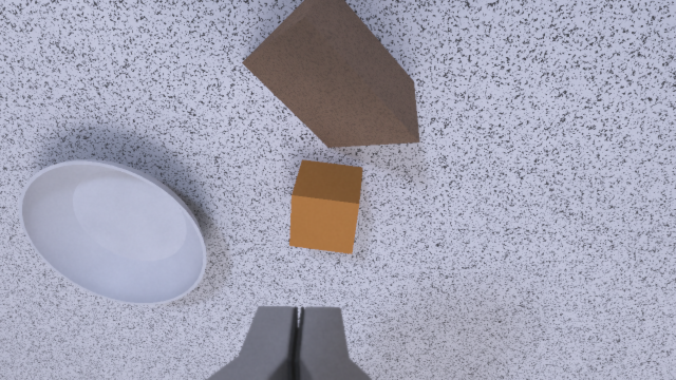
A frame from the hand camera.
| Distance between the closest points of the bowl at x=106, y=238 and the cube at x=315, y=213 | 0.055 m |
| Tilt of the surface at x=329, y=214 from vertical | 90 degrees |
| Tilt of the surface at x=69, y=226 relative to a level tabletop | 41 degrees |
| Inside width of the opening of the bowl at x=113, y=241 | 0.114 m |
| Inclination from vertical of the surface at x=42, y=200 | 40 degrees |
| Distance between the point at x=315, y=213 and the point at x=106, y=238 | 0.164 m |
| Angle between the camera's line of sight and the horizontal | 55 degrees |
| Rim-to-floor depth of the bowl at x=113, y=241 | 0.022 m |
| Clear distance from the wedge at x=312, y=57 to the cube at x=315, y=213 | 0.010 m |
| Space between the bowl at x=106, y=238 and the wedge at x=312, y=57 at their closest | 0.083 m |
